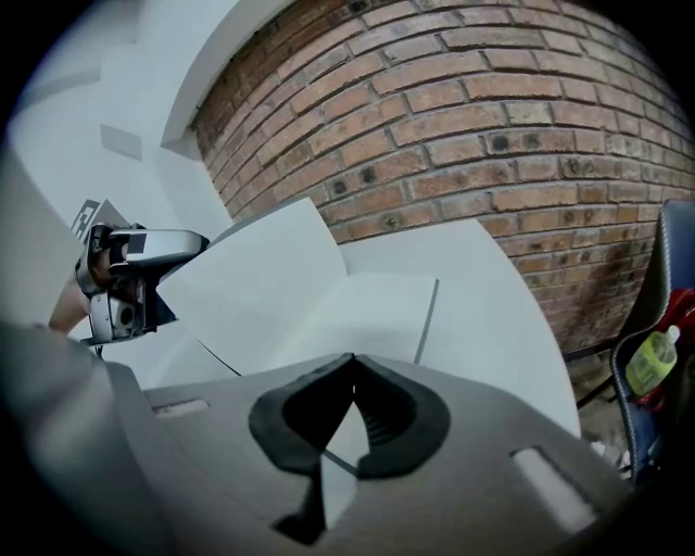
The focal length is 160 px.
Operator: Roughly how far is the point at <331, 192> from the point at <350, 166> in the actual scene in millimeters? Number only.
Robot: 84
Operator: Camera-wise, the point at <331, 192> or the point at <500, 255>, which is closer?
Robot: point at <500, 255>
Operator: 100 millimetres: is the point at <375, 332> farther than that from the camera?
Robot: Yes.
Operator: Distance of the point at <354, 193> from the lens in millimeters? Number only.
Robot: 384
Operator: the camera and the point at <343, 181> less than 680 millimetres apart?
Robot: Yes.
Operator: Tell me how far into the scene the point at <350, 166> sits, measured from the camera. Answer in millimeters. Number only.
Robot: 347
